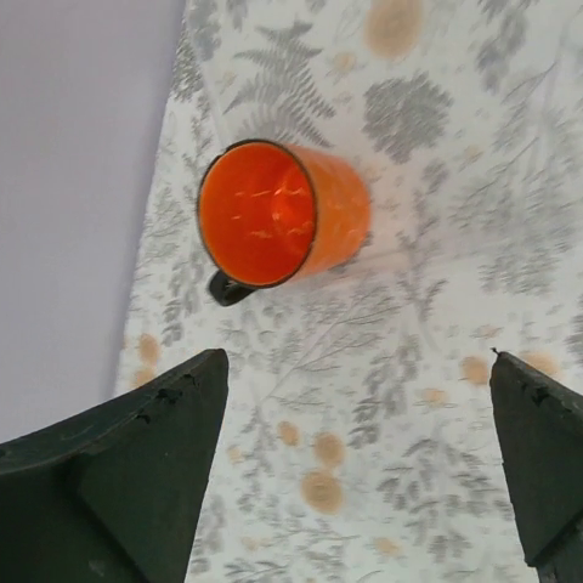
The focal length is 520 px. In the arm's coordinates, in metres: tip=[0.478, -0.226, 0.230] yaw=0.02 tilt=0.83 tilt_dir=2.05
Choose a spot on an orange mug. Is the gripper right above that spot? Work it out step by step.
Orange mug: pixel (283, 207)
Where the gripper would land: (504, 281)
Gap right in the picture ≈ -0.159 m
Gap up in the picture ≈ 0.048 m
Picture right, in the arm's axes = (cos(yaw), sin(yaw)) = (cos(0.02), sin(0.02)) = (1.000, 0.020)
Picture up, in the arm's axes = (-sin(yaw), cos(yaw)) = (-0.020, 1.000)
Move = gap right · picture right + gap up · picture up = -0.159 · (1.000, 0.020) + 0.048 · (-0.020, 1.000) = (-0.160, 0.045) m
Goal = tip + move = (0.478, -0.226) + (-0.160, 0.045) = (0.318, -0.181) m
Length of the move = √((-0.160)² + 0.045²) = 0.166 m
Lined up (within 0.02 m)? 0.166 ≥ 0.02, so no
